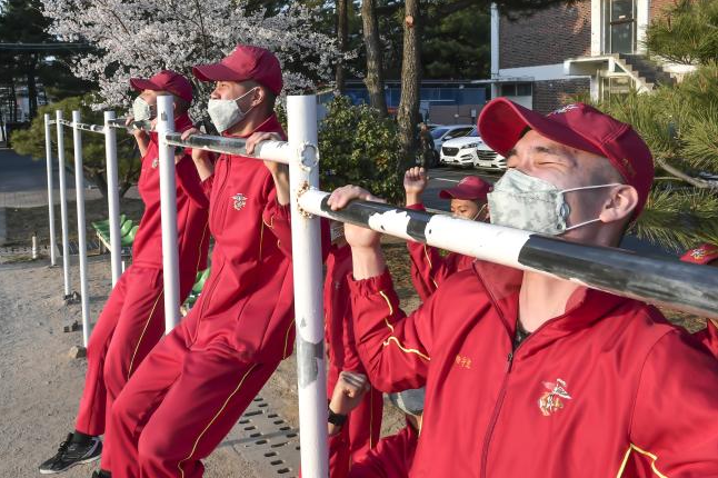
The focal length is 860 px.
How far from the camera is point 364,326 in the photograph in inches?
85.5

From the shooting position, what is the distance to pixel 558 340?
165cm

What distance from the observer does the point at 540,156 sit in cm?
173

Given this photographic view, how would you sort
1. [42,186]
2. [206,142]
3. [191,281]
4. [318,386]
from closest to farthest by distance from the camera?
[318,386], [206,142], [191,281], [42,186]

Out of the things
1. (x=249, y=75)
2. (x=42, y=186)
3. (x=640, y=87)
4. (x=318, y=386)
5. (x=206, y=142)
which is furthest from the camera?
(x=42, y=186)

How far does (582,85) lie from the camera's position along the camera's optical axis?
30.8 metres

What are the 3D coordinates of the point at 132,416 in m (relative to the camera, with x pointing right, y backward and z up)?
(-0.87, -3.31, -0.68)

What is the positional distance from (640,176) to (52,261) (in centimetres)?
987

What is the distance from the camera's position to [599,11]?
28584 millimetres

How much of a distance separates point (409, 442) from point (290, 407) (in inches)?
104

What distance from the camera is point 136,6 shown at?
44.7 ft

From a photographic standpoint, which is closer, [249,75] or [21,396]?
[249,75]

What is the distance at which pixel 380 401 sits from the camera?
389cm

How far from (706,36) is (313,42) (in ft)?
35.9

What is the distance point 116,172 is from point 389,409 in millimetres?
2201

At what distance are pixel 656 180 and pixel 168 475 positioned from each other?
344 cm

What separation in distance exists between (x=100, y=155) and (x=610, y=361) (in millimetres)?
14145

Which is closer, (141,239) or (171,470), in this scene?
(171,470)

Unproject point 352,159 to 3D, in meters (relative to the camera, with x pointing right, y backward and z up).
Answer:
(-0.07, -9.84, 0.91)

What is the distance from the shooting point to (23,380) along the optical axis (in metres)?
6.12

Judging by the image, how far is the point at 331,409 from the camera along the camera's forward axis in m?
3.00

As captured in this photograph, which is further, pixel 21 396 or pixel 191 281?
pixel 21 396

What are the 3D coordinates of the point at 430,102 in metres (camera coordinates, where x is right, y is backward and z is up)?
(3.49, -41.81, 6.63)
